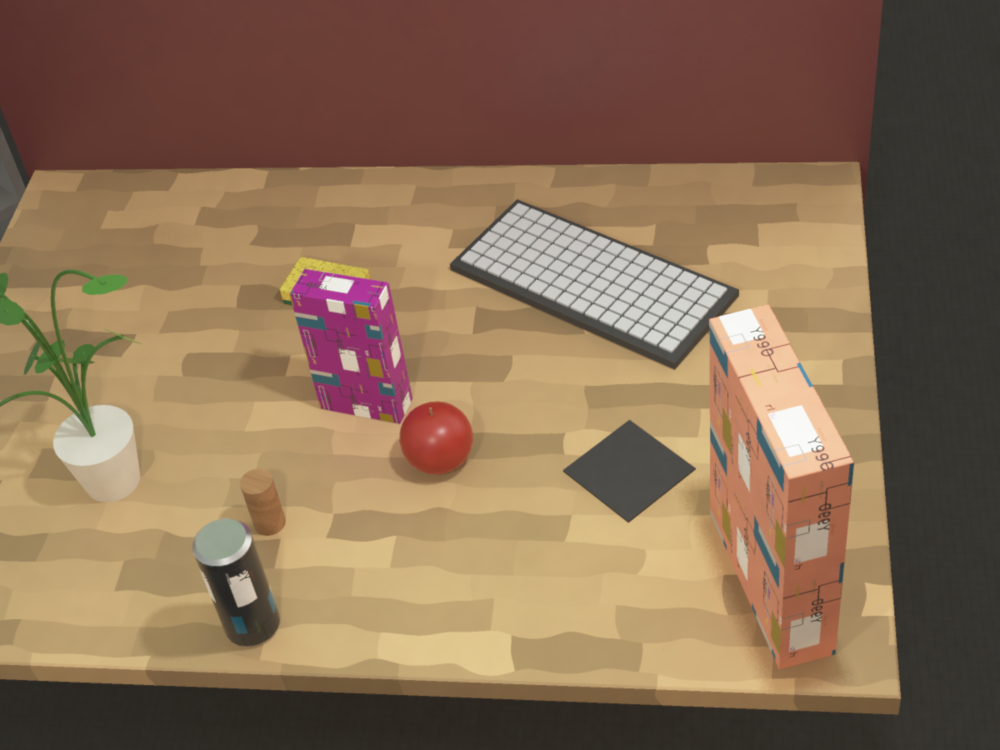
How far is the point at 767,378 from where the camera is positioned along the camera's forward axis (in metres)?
1.272

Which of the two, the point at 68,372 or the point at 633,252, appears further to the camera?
the point at 633,252

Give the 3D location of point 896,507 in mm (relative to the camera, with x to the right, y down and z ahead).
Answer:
(569, 191, 2254)

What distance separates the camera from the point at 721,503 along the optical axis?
145.7 cm

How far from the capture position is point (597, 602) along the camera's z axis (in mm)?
1460

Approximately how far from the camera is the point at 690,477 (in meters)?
1.551

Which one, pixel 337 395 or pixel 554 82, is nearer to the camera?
pixel 337 395

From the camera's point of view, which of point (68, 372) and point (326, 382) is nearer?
point (68, 372)

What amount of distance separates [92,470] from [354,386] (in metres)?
0.274

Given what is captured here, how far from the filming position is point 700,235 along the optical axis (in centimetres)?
179.3

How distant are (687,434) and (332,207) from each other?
0.561 metres

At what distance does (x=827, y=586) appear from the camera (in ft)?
4.315

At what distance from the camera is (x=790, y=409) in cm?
124.7

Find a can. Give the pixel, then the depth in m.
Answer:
[237,582], 1.389 m

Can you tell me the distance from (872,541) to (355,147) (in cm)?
81.4

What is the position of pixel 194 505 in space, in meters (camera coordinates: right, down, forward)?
(-0.309, 0.132, 1.590)

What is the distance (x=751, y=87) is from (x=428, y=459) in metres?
0.598

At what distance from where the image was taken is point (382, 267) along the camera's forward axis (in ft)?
5.934
